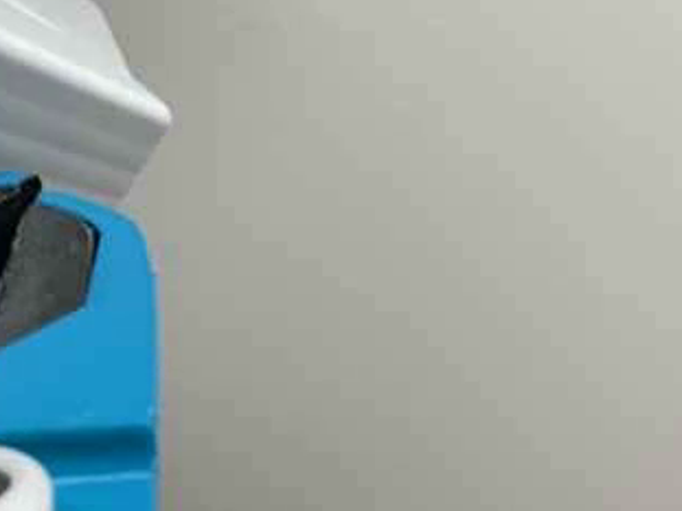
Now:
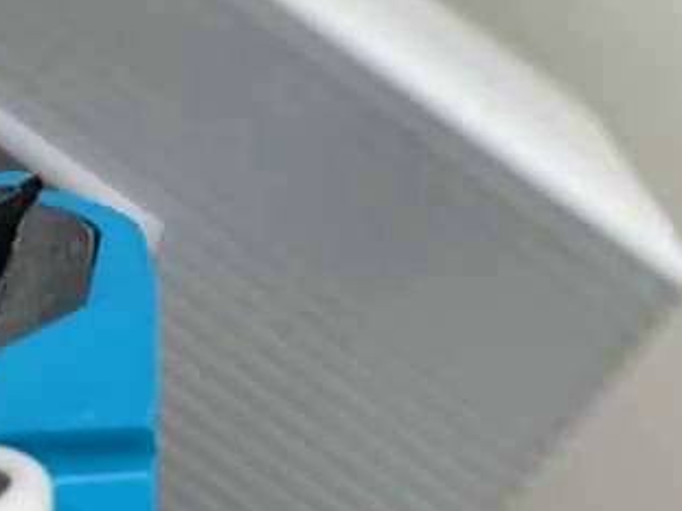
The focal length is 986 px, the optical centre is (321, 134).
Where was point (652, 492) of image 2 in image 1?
[217, 395]
